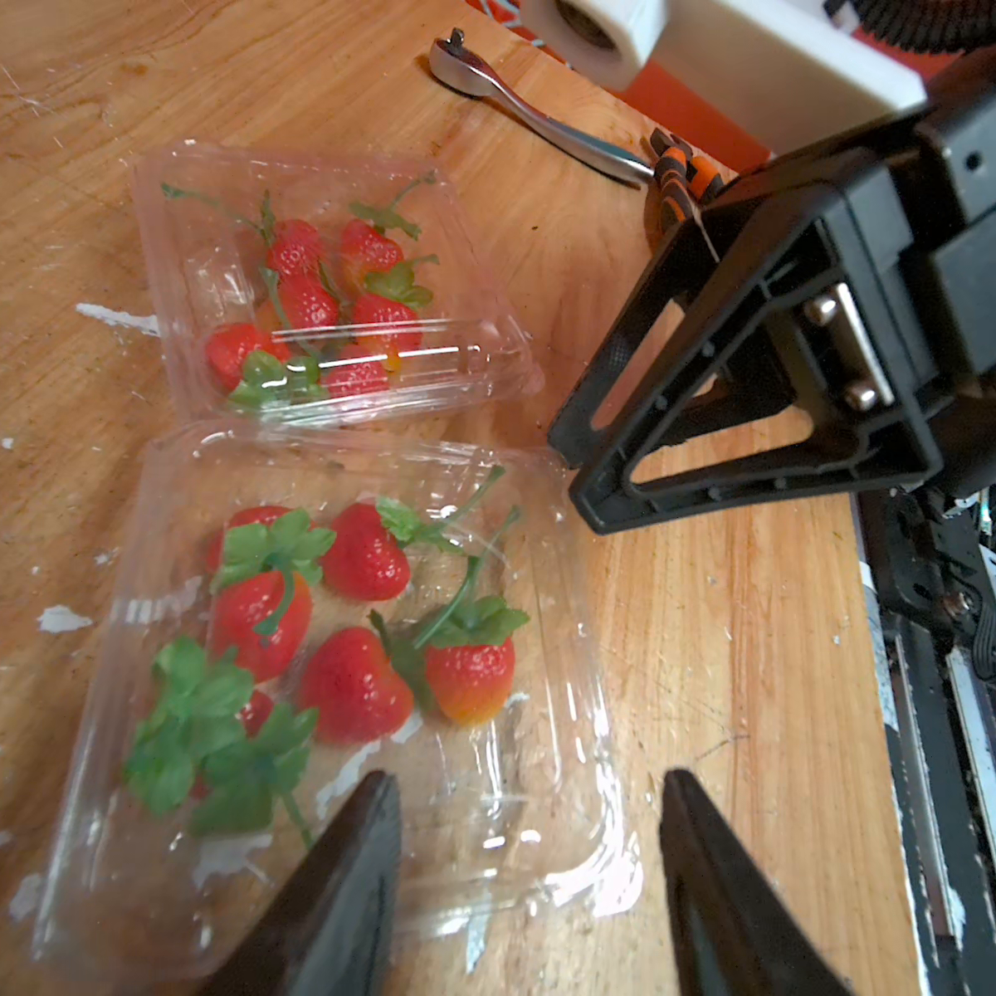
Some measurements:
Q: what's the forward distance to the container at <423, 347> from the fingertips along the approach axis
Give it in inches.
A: about 5.0 in
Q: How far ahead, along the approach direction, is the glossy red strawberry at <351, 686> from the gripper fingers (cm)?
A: about 3.9 cm
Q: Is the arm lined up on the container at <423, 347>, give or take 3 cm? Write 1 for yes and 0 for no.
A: 0
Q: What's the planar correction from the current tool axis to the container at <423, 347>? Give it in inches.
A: 1.4 in left, then 1.6 in up
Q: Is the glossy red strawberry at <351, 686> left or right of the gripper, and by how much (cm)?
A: 4.4 cm left
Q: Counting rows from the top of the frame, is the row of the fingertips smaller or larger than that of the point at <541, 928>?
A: smaller
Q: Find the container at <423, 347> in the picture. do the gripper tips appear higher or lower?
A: lower
